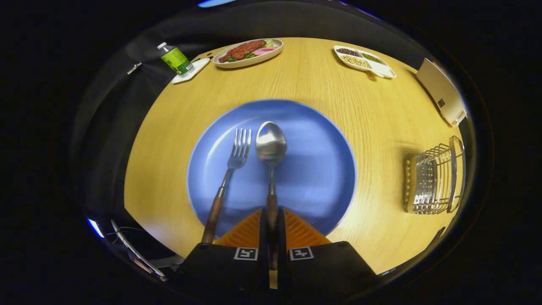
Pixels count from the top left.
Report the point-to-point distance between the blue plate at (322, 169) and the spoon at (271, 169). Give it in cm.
Straight line: 6.0 cm.

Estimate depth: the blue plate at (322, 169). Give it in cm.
Maybe 15.6 cm.

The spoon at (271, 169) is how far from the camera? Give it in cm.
I'd estimate 16.5 cm.

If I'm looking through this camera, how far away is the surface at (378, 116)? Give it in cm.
Looks like 16.6 cm.

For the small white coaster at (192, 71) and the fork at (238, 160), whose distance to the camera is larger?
I think the small white coaster.

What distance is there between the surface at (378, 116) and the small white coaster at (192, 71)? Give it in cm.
I get 52.3 cm.

